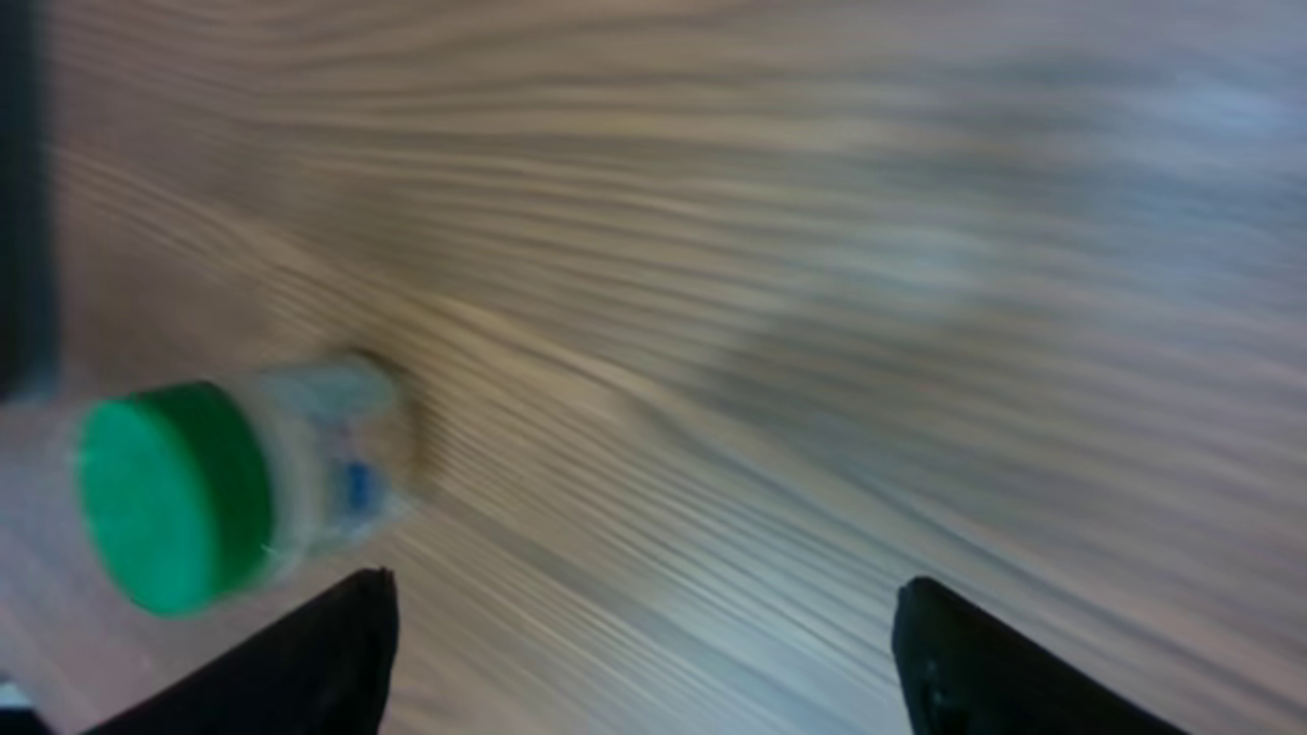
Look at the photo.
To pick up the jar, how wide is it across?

62 mm

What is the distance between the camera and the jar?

187 mm

